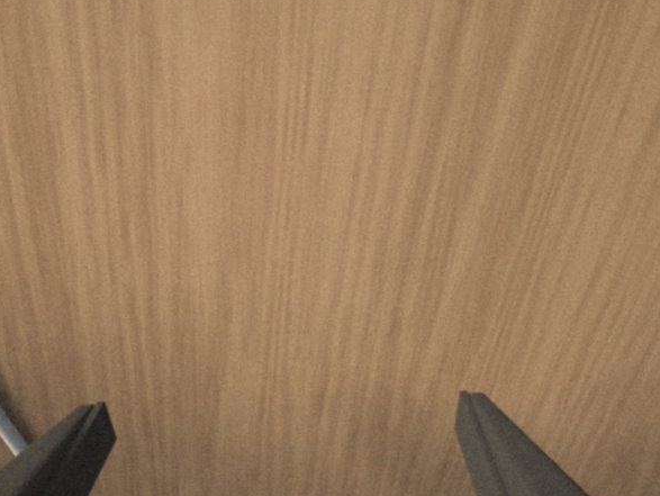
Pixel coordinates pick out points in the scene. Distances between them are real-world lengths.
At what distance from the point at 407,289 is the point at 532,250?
0.038 meters

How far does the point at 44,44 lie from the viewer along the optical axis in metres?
0.105

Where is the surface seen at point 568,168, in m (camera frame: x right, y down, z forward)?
(0.064, -0.021, 0.120)

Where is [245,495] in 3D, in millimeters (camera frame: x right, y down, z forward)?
(-32, 93, 170)

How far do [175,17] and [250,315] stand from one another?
0.264ft

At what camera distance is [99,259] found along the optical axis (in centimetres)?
12.8

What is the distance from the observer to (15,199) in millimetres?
120

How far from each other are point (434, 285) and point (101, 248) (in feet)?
0.313

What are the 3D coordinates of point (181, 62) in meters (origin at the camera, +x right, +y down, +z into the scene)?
(-0.035, -0.044, 0.108)

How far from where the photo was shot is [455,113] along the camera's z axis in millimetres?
114

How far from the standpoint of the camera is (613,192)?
4.87 inches

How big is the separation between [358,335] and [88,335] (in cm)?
8.2

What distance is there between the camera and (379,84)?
0.111 meters

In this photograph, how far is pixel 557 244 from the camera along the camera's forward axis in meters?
0.130

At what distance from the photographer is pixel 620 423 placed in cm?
16.0

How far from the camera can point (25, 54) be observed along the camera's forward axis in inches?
4.17

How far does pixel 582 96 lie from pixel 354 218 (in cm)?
6.5

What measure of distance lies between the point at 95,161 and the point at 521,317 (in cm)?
12.9
